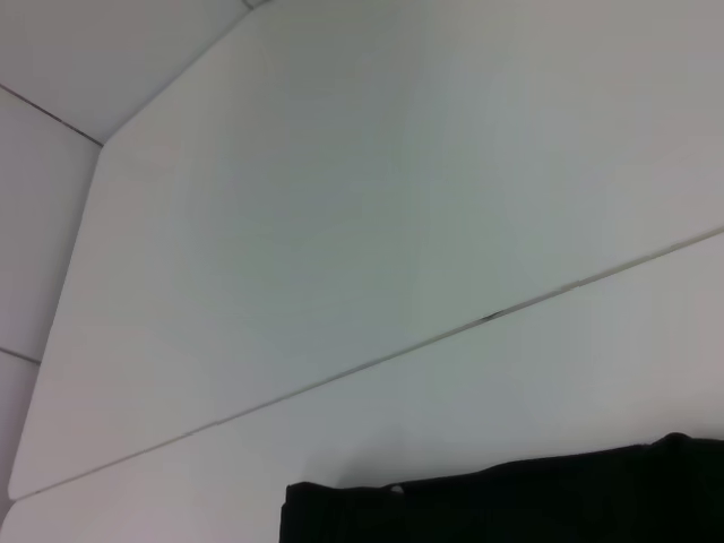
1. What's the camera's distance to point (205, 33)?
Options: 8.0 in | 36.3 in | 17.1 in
36.3 in
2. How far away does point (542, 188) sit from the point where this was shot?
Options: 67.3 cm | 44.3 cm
44.3 cm
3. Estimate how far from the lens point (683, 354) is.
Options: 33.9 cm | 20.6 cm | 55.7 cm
33.9 cm
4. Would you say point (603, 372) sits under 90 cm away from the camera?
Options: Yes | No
Yes
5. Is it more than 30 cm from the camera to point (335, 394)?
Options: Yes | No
Yes
